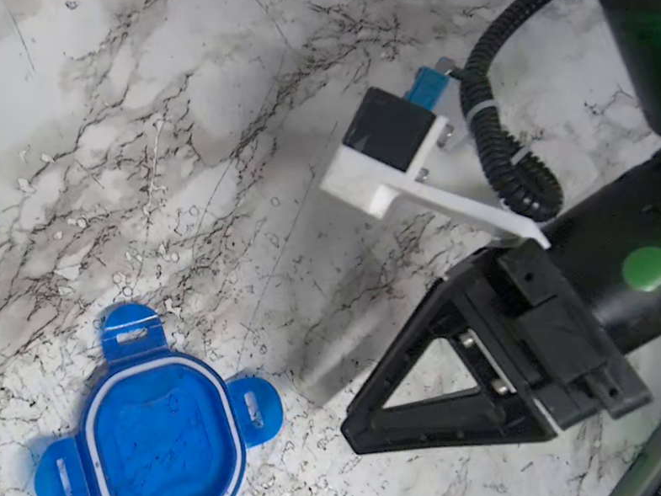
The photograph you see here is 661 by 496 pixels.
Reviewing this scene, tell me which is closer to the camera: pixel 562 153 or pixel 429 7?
pixel 429 7

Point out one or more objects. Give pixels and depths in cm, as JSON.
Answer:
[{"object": "loose blue four-tab lid", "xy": [158, 453], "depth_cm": 24.9}]

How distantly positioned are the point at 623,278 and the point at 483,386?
0.057 metres

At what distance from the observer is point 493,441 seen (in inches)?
9.22

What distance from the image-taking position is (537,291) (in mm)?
225

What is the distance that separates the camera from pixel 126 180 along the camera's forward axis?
28.4cm

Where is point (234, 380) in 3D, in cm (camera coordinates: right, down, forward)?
(-4.9, 6.4, 28.4)

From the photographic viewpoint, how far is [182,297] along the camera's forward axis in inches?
11.18

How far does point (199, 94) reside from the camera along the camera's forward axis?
327 mm

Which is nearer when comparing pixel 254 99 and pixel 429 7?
pixel 254 99

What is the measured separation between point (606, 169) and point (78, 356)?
17.29 inches

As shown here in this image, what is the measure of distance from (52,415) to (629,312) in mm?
228

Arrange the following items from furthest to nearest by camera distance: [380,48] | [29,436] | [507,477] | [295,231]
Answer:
[380,48] → [507,477] → [295,231] → [29,436]

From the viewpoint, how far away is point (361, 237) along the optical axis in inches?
14.47

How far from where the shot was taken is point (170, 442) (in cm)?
25.4

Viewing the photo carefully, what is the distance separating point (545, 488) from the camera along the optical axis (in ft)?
1.301

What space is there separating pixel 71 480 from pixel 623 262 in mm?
225

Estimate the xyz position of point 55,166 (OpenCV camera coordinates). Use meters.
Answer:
(-0.136, -0.040, 0.263)
